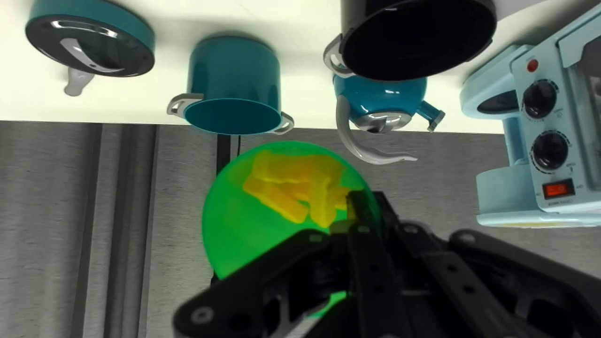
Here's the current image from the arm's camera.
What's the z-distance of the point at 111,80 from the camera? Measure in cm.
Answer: around 45.1 cm
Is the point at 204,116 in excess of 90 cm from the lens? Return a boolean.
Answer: false
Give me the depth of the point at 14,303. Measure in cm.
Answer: around 90.8 cm
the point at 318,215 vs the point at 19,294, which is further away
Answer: the point at 19,294
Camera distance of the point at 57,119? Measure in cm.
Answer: around 56.7 cm
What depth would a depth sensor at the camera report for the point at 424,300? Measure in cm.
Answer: around 9.4 cm
